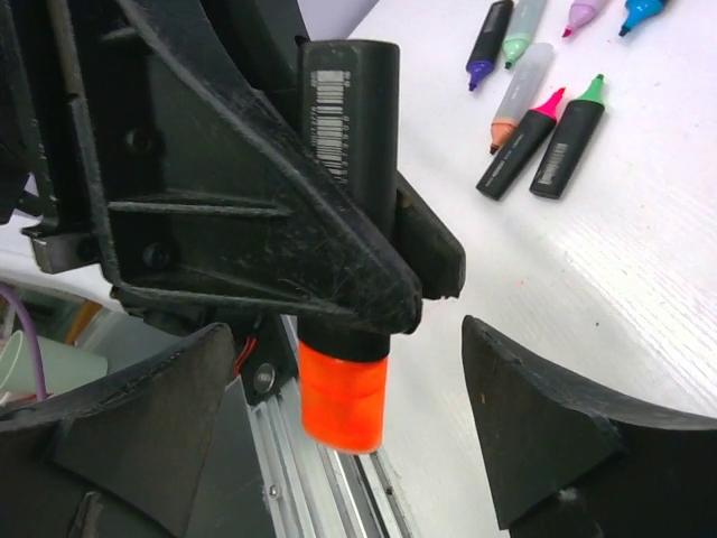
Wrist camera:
Query: Which one is less deep in the scene, the spot at (510, 151) or the spot at (231, 451)?
Result: spot at (510, 151)
Query: Which one is less deep in the scene, the spot at (171, 492) or the spot at (257, 318)?
Result: spot at (171, 492)
Query: Which one is less deep in the scene, the spot at (622, 52) or the spot at (42, 166)?
Result: spot at (42, 166)
Query: What's the camera's distance to the spot at (303, 127) (m)? Leave out the unit.
Result: 0.102
Query: Next, the distance between the spot at (622, 52) and the spot at (303, 127). (Unit: m) Leave out the unit.
Result: 0.335
